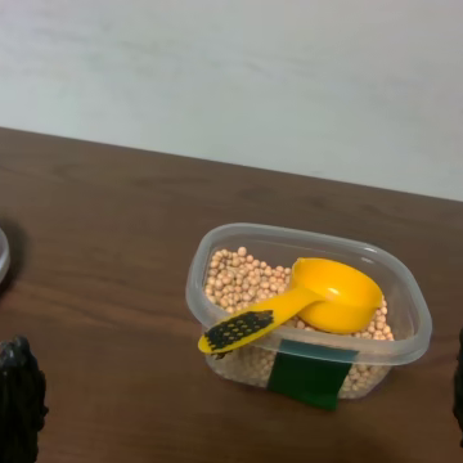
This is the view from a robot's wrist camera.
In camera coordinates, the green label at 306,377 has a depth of 269 millimeters.
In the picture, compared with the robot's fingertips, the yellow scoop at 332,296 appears higher.
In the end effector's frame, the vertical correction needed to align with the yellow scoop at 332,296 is 89 millimeters down.
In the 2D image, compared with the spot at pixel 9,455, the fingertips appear higher.
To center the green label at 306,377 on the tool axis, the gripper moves 43 millimeters right and 128 millimeters down.
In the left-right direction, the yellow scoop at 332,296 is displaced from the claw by 63 millimeters right.
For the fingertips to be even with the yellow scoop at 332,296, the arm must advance 170 millimeters.
